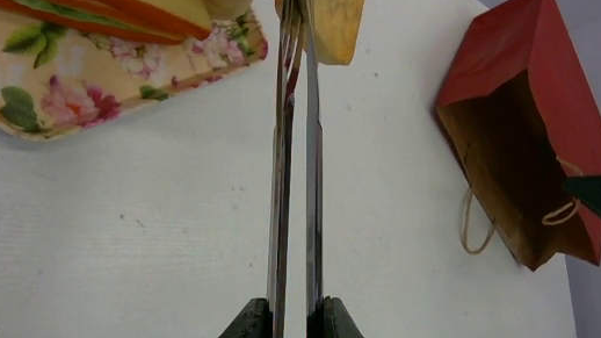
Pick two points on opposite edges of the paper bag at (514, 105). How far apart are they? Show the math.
True span ≈ 37.5 cm
Endpoints: (480, 17), (573, 255)
Span in the image = √((573 - 480)² + (255 - 17)²) = 256 px
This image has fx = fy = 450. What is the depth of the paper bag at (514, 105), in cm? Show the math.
Depth = focal length · true span / span in the image = 450 · 37.5 / 256 = 65.9 cm
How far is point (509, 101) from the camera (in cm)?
71.5
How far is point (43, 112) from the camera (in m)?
0.255
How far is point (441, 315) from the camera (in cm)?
52.1
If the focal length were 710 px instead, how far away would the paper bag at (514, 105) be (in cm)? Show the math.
Depth = focal length · true span / span in the image = 710 · 37.5 / 256 = 104.0 cm
